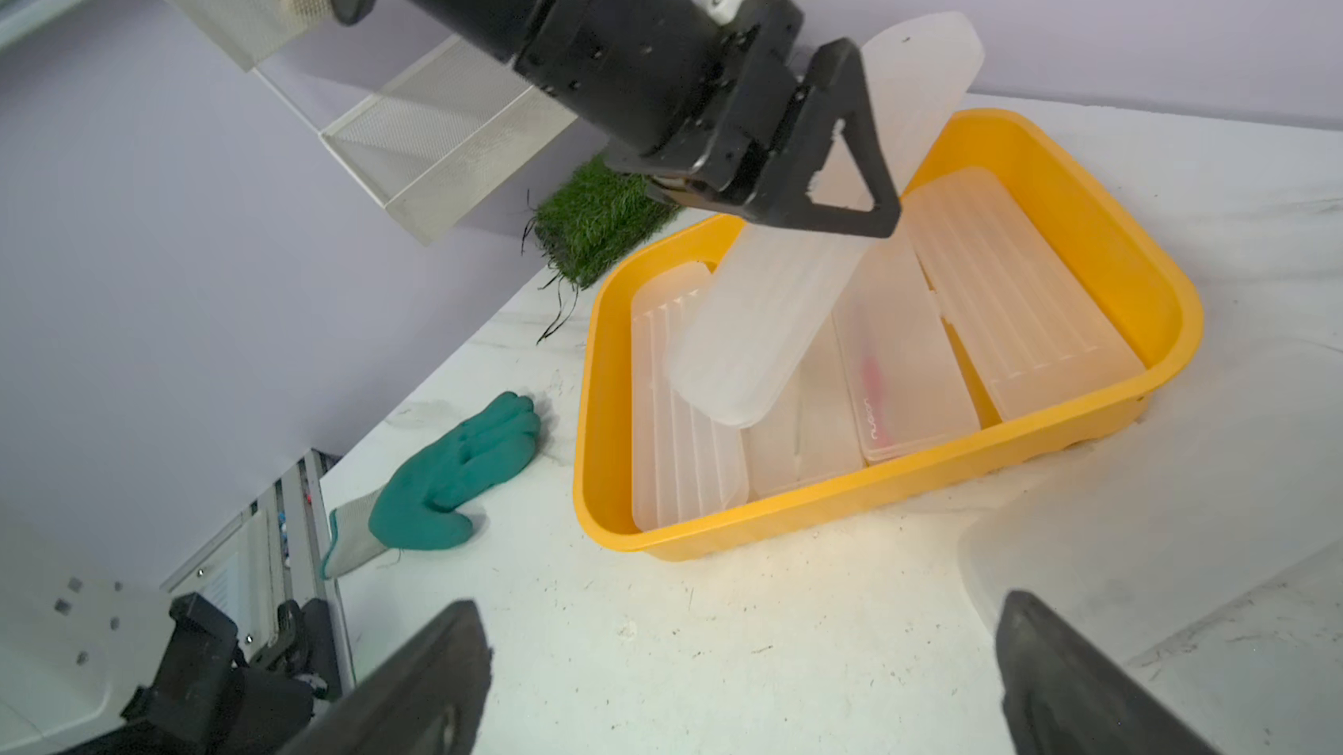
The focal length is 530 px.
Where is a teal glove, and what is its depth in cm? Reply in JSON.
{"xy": [486, 448], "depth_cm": 47.0}
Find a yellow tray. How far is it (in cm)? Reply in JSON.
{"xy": [1125, 270], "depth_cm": 29.9}
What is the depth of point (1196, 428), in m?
0.285
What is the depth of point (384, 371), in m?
0.634
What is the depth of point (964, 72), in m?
0.277
